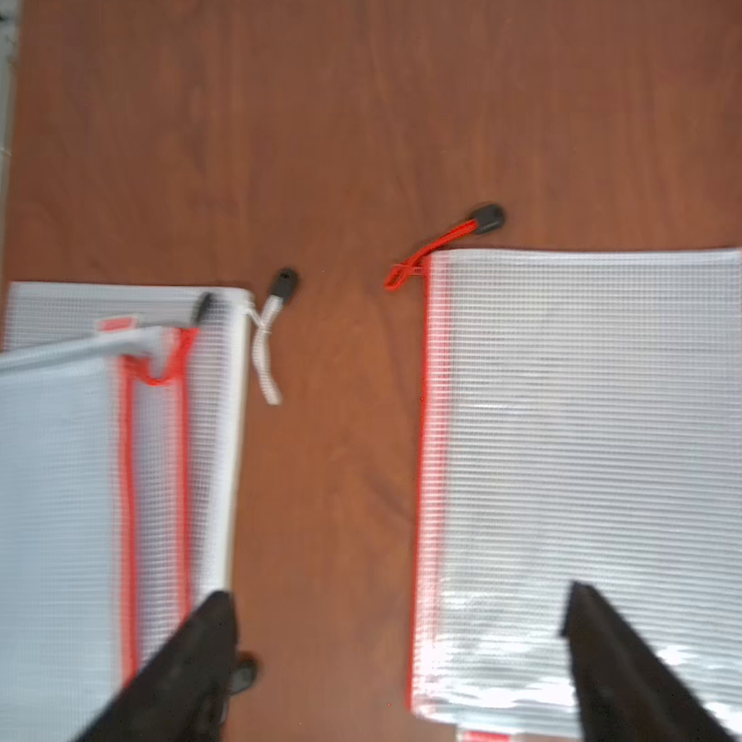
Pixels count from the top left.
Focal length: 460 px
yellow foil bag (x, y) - No yellow foil bag in view
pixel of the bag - (584,481)
